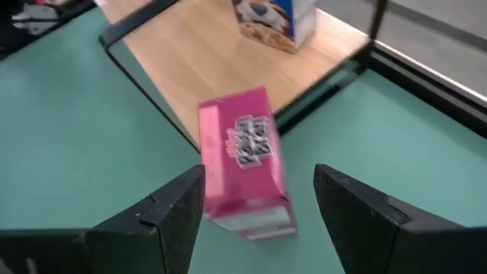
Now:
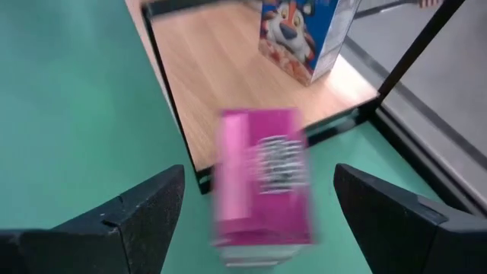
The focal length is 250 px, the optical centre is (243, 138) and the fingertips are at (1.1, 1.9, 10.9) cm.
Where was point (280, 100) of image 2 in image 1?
[271, 75]
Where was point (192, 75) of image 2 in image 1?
[186, 76]
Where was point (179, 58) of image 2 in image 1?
[172, 64]
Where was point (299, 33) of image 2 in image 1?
[268, 7]
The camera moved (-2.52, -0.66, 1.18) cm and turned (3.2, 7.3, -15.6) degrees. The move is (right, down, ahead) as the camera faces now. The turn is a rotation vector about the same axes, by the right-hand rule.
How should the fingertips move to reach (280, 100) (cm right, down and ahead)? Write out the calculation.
Match in image 1: (271, 75)
Lens distortion: small
Without the rotation = (271, 75) rotated by (-3.2, -7.3, 15.6) degrees = (253, 95)
Parallax in x = 253 − 280 = -27 px
Pixels from centre = 253 − 243 = 10 px
Depth = (focal length × move right − pixels from centre × move ahead) / parallax = (250 × (-2.52) − 10 × 1.18) / (-27) = (-630 − 11.8) / (-27) = -641.8 / (-27) = 23.8 cm
Right of the camera = (x − centre x) × depth / focal length = (280 − 243) × 23.8 / 250 = 3.5 cm
Down from the camera = (y − centre y) × depth / focal length = (100 − 138) × 23.8 / 250 = -3.6 cm
Offset = (right, down, depth) − fingertips = (3.5, -3.6, 23.8) − (1.1, 1.9, 10.9) = (2.4, -5.5, 12.9) cm
Between the fingers? no
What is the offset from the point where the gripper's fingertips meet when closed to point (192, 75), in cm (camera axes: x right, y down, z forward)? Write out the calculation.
Match in image 1: (186, 76)
Lens distortion: small
Without the rotation = (186, 76) rotated by (-3.2, -7.3, 15.6) degrees = (170, 71)
Parallax in x = 170 − 192 = -22 px
Pixels from centre = 170 − 243 = -73 px
Depth = (focal length × move right − pixels from centre × move ahead) / parallax = (250 × (-2.52) − (-73) × 1.18) / (-22) = (-630 − (-86.14)) / (-22) = -543.86 / (-22) = 24.7 cm
Right of the camera = (x − centre x) × depth / focal length = (192 − 243) × 24.7 / 250 = -5.0 cm
Down from the camera = (y − centre y) × depth / focal length = (75 − 138) × 24.7 / 250 = -6.2 cm
Offset = (right, down, depth) − fingertips = (-5.0, -6.2, 24.7) − (1.1, 1.9, 10.9) = (-6.1, -8.1, 13.8) cm
Between the fingers? no
